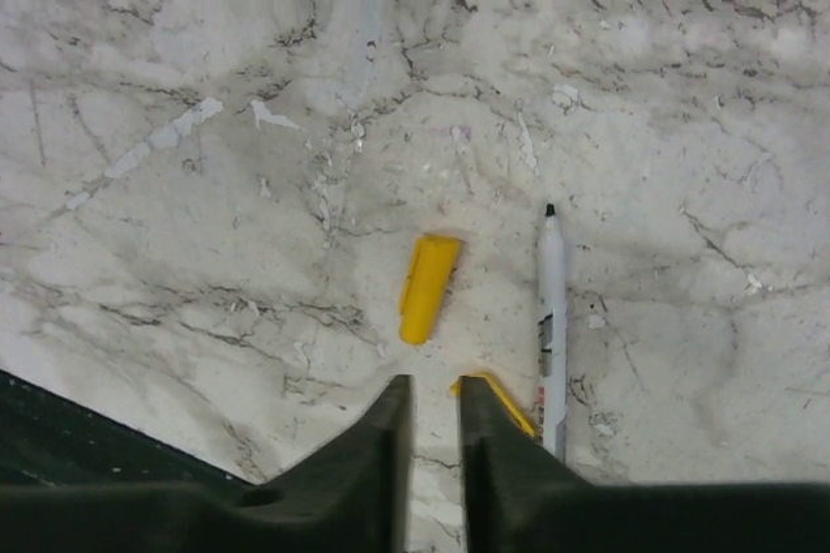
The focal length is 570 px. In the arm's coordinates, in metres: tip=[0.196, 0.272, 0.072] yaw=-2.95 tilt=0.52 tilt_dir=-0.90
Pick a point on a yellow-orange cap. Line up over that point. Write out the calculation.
Yellow-orange cap: pixel (435, 247)
Where the gripper would land: (486, 303)
Error right in the picture ≈ -0.016 m
Error up in the picture ≈ 0.022 m
Picture right, in the arm's axes = (cos(yaw), sin(yaw)) = (cos(-2.95), sin(-2.95)) = (-0.982, -0.190)
Picture up, in the arm's axes = (-sin(yaw), cos(yaw)) = (0.190, -0.982)
Move = error right · picture right + error up · picture up = -0.016 · (-0.982, -0.190) + 0.022 · (0.190, -0.982) = (0.020, -0.019) m
Goal = tip + move = (0.196, 0.272) + (0.020, -0.019) = (0.216, 0.253) m
Length of the move = √(0.020² + (-0.019)²) = 0.028 m
Already lined up (within 0.02 m)? 0.028 ≥ 0.02, so no
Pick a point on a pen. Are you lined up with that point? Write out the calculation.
Pen: pixel (551, 241)
Where the gripper would land: (486, 303)
Error right in the picture ≈ 0.022 m
Error up in the picture ≈ 0.026 m
Picture right, in the arm's axes = (cos(yaw), sin(yaw)) = (cos(-2.95), sin(-2.95)) = (-0.982, -0.190)
Picture up, in the arm's axes = (-sin(yaw), cos(yaw)) = (0.190, -0.982)
Move = error right · picture right + error up · picture up = 0.022 · (-0.982, -0.190) + 0.026 · (0.190, -0.982) = (-0.017, -0.030) m
Goal = tip + move = (0.196, 0.272) + (-0.017, -0.030) = (0.179, 0.242) m
Length of the move = √((-0.017)² + (-0.030)²) = 0.034 m
Lined up (within 0.02 m)? 0.034 ≥ 0.02, so no
